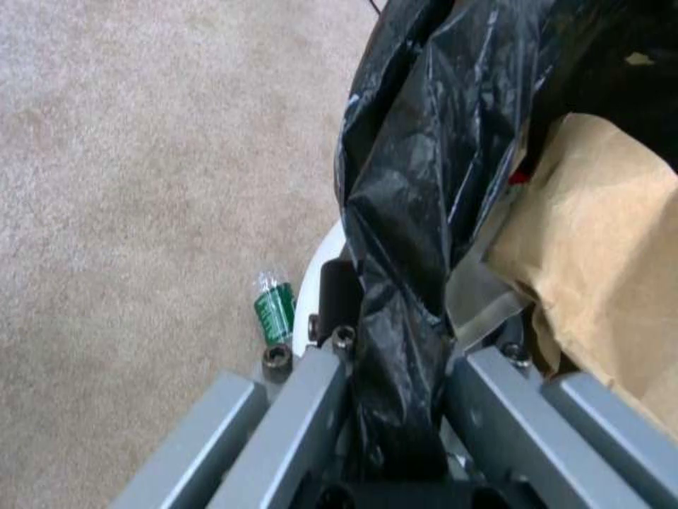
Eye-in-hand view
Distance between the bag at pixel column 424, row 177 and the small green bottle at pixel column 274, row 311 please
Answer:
About 397 millimeters
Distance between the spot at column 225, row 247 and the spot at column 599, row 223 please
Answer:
About 501 millimeters
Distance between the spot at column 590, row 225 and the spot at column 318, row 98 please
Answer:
About 680 millimeters
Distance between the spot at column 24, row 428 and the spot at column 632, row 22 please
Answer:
About 572 millimeters
